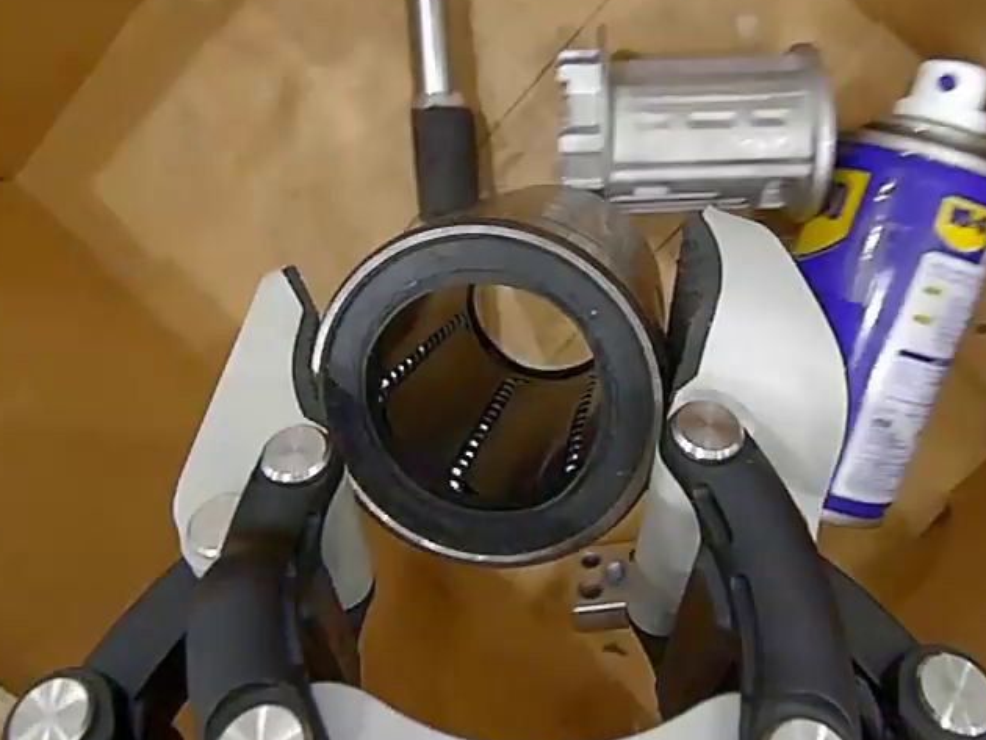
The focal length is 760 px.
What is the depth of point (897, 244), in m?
0.174
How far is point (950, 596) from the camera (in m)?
0.206
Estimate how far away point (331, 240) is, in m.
0.242
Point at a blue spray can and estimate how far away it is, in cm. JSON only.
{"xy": [899, 244], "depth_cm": 17.4}
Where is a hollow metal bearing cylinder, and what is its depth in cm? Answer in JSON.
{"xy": [662, 136], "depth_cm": 18.6}
